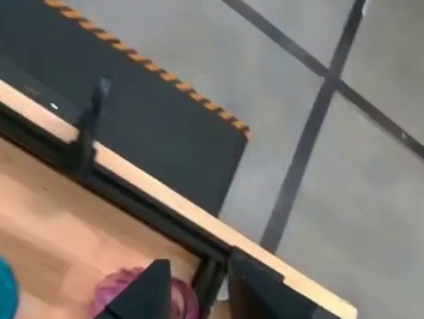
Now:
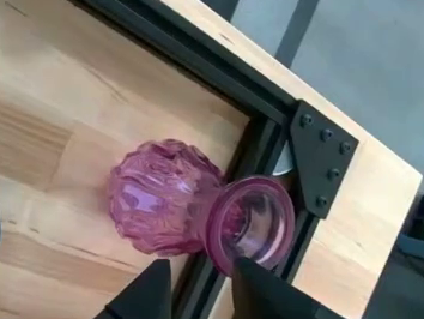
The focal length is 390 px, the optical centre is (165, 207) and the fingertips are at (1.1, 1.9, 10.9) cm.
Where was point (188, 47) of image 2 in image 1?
[154, 212]
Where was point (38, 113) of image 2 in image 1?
[52, 251]
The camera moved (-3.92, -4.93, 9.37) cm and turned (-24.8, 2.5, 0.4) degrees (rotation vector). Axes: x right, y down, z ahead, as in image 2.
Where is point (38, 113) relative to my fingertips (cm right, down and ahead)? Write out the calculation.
Same point in image 1: (52, 251)
Lens distortion: small
Corrected for the turn = (52, 251) rotated by (24.8, -2.5, -0.4) degrees = (27, 78)
Disparity in y = 78 - 113 = -35 px
Pixels from centre = 78 - 207 = -129 px
Depth = (focal length * move down - pixels from centre * move ahead) / disparity = (390 * (-4.93) - (-129) * 9.37) / (-35) = (-1922.7 - (-1208.73)) / (-35) = -713.97 / (-35) = 20.4 cm
Right of the camera = (x - centre x) * depth / focal length = (38 - 165) * 20.4 / 390 = -6.6 cm
Down from the camera = (y - centre y) * depth / focal length = (113 - 207) * 20.4 / 390 = -4.9 cm
From the fingertips = (right, down, depth) - fingertips = (-6.6, -4.9, 20.4) - (1.1, 1.9, 10.9) = (-7.7, -6.8, 9.5) cm
If I closed now, would that point be between the fingertips? no
